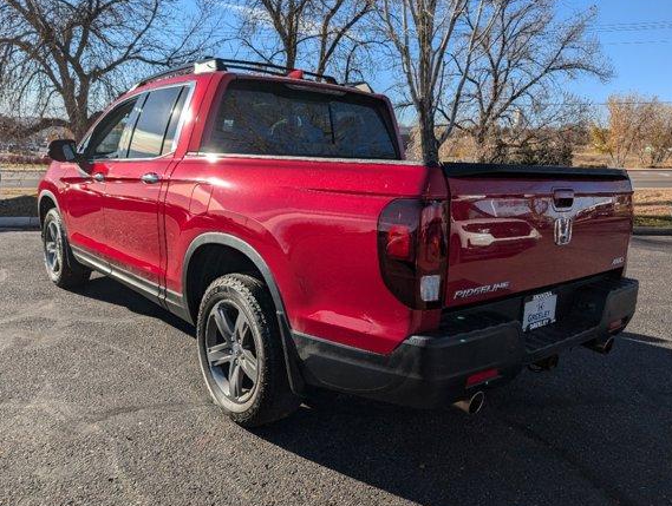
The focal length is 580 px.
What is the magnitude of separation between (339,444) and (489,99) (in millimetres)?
15967

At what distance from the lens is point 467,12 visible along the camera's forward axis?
1103 cm

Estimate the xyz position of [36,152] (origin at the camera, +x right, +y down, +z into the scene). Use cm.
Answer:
(-841, -281, 1613)

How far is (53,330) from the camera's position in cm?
454

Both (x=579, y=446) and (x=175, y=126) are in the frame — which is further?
(x=175, y=126)

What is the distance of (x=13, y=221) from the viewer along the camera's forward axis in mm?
9989

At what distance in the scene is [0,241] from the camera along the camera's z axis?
834 centimetres

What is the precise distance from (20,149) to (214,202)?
14.5m

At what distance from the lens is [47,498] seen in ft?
8.05

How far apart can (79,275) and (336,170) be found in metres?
4.03

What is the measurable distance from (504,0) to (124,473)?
9.35m

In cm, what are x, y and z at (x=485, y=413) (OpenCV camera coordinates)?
(88, 94, 337)

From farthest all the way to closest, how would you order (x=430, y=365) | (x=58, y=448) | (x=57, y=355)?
(x=57, y=355) → (x=58, y=448) → (x=430, y=365)

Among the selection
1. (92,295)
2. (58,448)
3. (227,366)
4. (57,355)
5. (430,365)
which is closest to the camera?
(430,365)

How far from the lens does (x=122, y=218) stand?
13.7 ft

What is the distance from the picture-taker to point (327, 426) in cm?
318

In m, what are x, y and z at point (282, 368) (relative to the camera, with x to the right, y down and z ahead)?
(-0.27, 0.58, 2.88)

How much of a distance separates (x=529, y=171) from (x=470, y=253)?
0.56m

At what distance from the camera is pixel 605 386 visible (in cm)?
383

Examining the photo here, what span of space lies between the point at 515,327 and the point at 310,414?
4.55ft

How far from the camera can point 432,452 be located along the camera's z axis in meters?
2.94

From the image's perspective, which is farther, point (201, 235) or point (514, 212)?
point (201, 235)

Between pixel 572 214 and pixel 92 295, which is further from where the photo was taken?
pixel 92 295
